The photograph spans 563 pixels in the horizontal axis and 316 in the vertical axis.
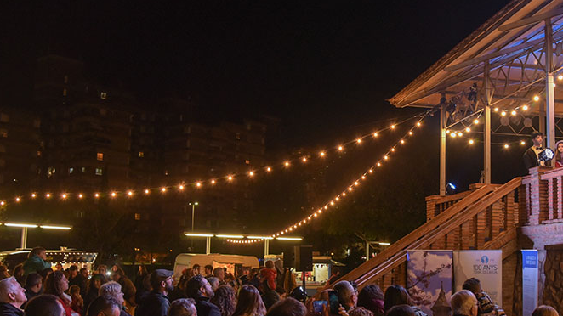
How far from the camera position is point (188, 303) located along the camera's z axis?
16.0 feet

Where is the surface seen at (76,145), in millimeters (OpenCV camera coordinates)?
(-21810, -1245, 69591)

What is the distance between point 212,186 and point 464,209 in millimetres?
60234

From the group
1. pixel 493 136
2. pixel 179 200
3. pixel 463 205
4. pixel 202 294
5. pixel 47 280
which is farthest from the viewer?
pixel 179 200

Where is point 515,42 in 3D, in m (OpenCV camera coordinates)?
(5.25, -2.60, 13.77)

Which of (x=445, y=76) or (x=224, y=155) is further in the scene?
(x=224, y=155)

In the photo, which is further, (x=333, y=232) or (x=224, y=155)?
(x=224, y=155)

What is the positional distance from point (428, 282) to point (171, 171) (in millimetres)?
69342

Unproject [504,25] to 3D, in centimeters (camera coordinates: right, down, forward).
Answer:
(437, -258, 1205)

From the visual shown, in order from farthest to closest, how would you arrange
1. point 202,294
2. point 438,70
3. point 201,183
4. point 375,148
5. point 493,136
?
point 375,148 → point 493,136 → point 201,183 → point 438,70 → point 202,294

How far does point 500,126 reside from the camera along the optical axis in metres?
19.6

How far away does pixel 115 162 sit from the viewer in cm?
7076

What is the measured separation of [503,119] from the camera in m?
17.2

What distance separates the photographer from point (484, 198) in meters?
11.3

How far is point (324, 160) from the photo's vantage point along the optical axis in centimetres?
4922

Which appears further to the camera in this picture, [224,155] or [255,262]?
[224,155]

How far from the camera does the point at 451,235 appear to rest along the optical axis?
11.1m

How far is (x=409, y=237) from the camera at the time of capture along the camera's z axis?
11.5 metres

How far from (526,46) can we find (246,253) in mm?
37215

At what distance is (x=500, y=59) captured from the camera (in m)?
14.8

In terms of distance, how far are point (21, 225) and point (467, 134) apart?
16.2 meters

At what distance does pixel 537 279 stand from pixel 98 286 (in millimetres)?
6582

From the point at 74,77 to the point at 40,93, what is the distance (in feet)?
13.7
